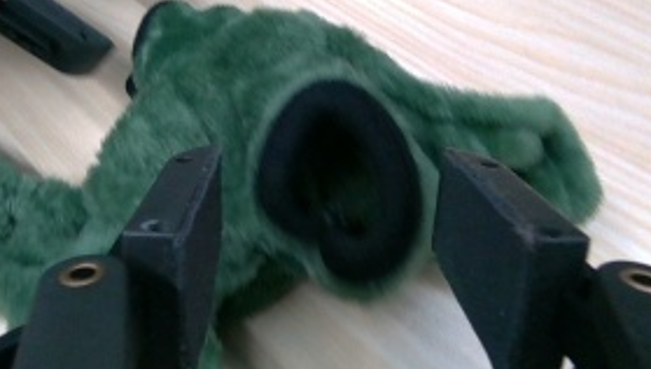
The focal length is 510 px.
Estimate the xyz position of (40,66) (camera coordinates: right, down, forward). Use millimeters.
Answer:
(-150, -62, 250)

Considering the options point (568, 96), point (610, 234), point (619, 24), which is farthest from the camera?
point (619, 24)

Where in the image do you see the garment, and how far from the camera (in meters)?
(253, 101), 0.170 meters

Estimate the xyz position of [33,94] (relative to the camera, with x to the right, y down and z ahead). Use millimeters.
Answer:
(-148, -45, 241)

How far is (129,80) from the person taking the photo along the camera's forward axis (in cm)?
23.9

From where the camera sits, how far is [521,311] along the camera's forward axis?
7.6 cm

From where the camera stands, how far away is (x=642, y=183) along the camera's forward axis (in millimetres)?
220

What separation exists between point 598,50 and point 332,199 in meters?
0.173

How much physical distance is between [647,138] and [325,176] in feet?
0.507

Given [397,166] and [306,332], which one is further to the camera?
[306,332]

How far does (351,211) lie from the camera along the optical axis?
16.5 centimetres

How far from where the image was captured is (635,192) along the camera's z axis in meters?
0.218

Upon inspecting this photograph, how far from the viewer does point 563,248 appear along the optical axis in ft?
0.238

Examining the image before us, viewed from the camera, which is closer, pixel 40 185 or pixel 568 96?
pixel 40 185

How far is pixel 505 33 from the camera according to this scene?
260mm

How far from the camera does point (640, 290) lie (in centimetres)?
6.9

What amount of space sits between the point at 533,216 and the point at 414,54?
0.189m

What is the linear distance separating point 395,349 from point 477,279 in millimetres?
108
